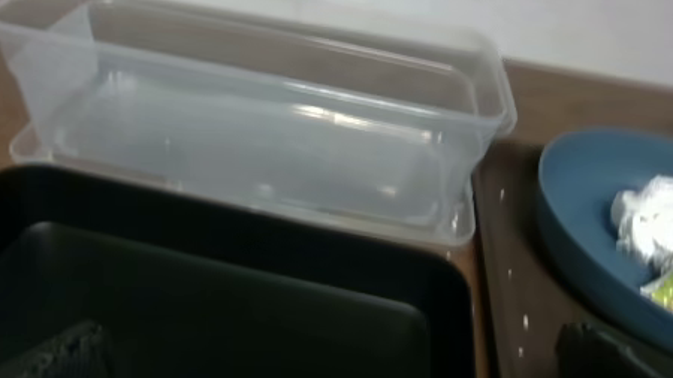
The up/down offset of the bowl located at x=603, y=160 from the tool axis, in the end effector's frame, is 87 mm down.
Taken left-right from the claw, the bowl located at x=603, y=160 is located 215 mm to the right.
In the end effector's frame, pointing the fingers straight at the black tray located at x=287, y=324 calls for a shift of 24 mm to the left and 119 mm down.
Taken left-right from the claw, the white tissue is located 228 mm to the right.
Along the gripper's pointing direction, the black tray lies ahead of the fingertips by 132 mm.
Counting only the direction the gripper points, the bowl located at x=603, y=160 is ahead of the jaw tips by 280 mm.
